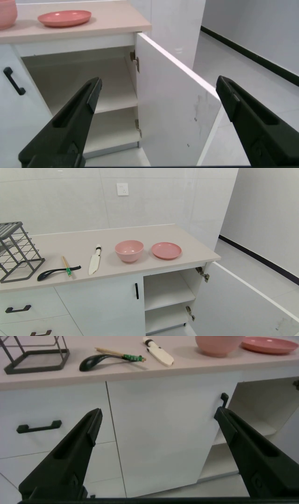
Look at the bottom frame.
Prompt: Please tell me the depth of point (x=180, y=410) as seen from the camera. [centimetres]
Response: about 48.1 centimetres

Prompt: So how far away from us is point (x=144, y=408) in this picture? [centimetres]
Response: about 44.7 centimetres

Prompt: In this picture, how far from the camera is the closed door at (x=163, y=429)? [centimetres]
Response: about 51.9 centimetres

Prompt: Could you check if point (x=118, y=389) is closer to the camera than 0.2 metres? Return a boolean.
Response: false

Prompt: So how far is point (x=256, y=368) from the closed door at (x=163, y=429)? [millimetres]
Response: about 324 millimetres

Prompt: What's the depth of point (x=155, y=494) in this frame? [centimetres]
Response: about 90.1 centimetres

